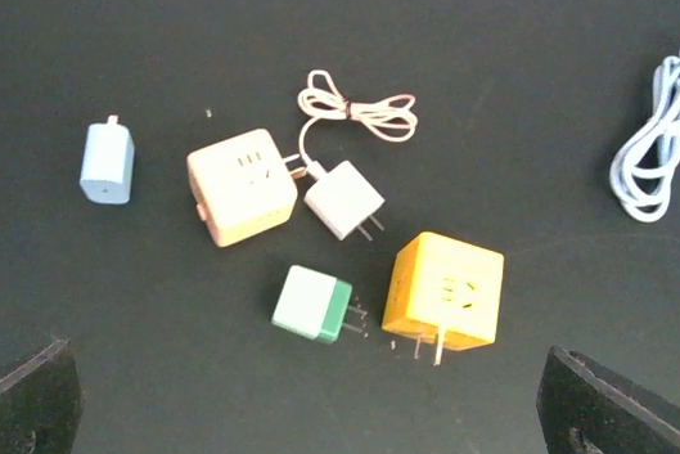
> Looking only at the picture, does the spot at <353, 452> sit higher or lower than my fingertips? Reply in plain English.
In the picture, the spot at <353, 452> appears lower than the fingertips.
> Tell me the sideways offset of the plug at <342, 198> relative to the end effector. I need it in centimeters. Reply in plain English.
Around 2.0 cm to the right.
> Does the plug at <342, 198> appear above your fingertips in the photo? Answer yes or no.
Yes.
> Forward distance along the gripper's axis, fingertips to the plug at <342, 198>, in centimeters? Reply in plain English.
Roughly 25.8 cm.
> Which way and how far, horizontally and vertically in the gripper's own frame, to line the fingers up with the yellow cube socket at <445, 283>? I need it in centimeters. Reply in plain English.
Go 8.3 cm to the right and 11.2 cm down.
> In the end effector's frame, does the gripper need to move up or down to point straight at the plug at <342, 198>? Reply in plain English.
In the end effector's frame, the vertical direction toward the plug at <342, 198> is down.
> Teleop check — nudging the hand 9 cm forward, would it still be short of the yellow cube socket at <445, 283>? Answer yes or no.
yes
